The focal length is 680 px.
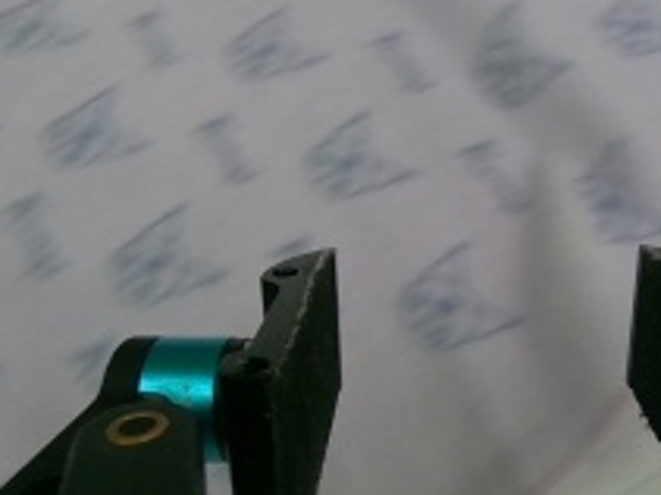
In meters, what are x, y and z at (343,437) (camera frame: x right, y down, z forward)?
(0.003, 0.045, 0.162)

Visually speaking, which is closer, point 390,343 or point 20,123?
point 390,343

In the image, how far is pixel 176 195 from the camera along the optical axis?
198mm

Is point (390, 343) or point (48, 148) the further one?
point (48, 148)

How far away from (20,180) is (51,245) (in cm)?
2.6

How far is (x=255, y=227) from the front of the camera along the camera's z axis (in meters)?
0.189

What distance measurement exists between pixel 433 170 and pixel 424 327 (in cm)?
4.6

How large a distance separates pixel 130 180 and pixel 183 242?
0.028 metres

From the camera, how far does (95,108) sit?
218 millimetres

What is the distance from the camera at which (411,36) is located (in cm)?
21.5

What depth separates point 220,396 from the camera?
2.97 inches

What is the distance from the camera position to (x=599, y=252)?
0.568ft

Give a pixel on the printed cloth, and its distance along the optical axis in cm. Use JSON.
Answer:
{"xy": [142, 123], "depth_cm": 21.2}

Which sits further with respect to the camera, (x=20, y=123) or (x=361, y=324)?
(x=20, y=123)

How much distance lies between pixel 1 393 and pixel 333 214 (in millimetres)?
94

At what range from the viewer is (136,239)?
193 millimetres

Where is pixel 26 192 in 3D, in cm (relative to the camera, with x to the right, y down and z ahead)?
(-8.5, -1.5, 20.6)

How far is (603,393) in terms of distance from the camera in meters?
0.158
